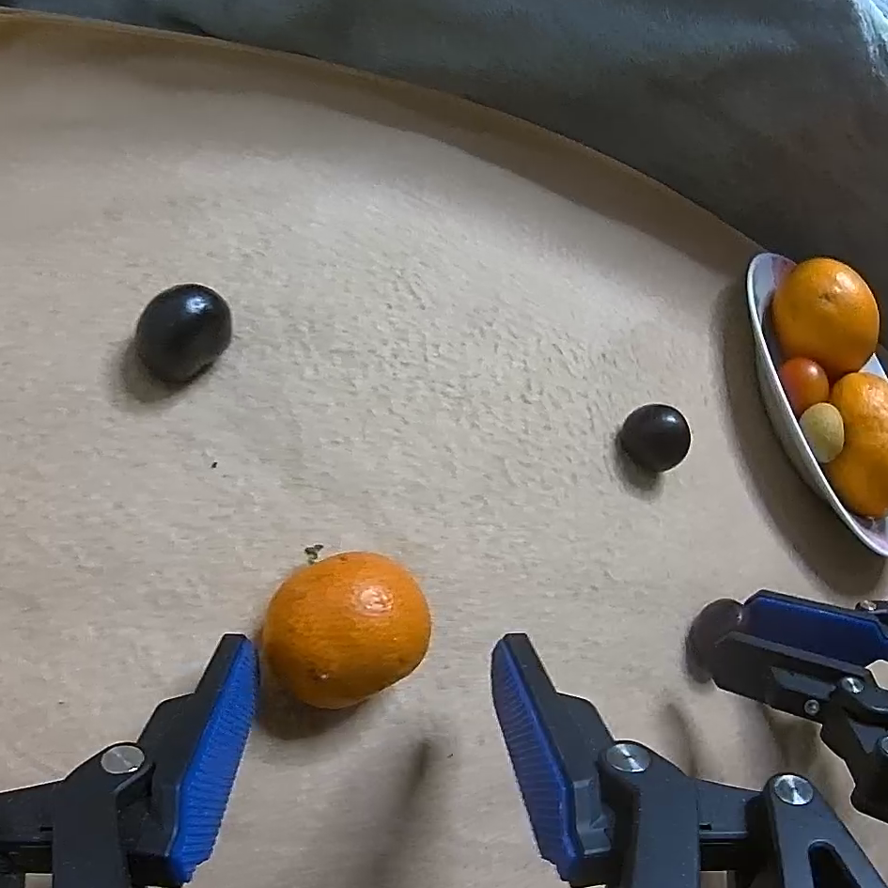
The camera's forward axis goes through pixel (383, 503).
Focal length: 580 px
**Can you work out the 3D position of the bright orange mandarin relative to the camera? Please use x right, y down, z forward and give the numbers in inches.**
[-0.2, 1.0, 4.4]

